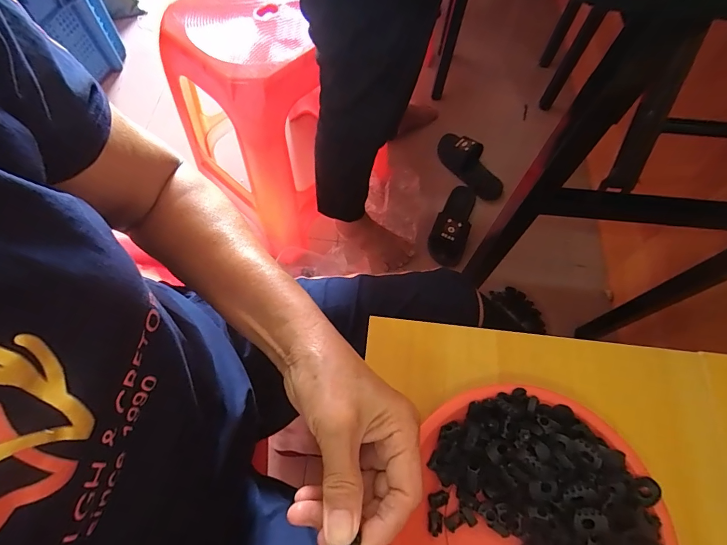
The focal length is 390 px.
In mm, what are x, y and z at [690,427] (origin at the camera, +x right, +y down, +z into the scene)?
(269, 127, 319)

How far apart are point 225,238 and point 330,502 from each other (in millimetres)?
201

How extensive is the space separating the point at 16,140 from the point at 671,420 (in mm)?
473

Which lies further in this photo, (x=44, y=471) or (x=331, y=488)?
(x=331, y=488)

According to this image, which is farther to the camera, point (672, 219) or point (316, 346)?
point (672, 219)

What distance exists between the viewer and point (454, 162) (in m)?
1.07

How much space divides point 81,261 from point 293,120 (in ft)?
3.36

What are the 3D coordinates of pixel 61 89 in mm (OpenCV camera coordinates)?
(-160, -97, 206)

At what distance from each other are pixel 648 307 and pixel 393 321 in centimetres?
59.2

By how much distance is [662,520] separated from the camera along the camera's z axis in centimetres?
27.2

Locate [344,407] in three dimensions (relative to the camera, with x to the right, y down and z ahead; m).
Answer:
(-0.011, 0.079, 0.227)

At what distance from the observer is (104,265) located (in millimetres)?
193

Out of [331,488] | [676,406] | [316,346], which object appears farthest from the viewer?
[676,406]

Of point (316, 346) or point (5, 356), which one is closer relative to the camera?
point (5, 356)

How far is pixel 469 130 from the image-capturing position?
4.130 ft

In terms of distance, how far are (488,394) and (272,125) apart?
54.6cm

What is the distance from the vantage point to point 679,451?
1.039ft

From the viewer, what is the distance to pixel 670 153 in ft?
2.28

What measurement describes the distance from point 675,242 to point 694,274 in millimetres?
280

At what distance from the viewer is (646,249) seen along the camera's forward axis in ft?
2.86

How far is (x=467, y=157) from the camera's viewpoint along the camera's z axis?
3.483 ft

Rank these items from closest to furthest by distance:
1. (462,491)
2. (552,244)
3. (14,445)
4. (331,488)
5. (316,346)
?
(14,445) → (331,488) → (316,346) → (462,491) → (552,244)

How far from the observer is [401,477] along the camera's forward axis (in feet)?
0.73
